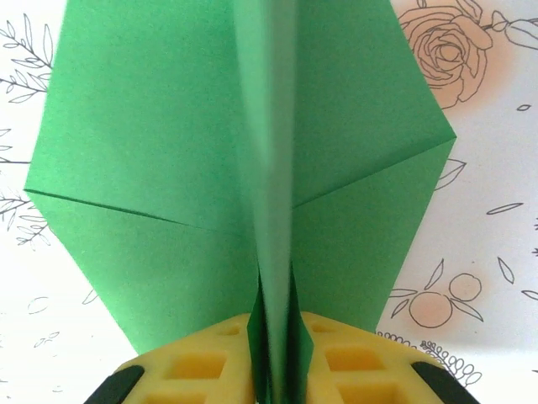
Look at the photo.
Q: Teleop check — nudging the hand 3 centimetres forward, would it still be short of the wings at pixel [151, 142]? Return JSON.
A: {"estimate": false}
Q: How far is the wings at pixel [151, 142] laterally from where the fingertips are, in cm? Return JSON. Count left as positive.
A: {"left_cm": 3.3}
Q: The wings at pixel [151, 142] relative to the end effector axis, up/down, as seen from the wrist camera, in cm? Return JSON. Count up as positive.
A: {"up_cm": 4.9}
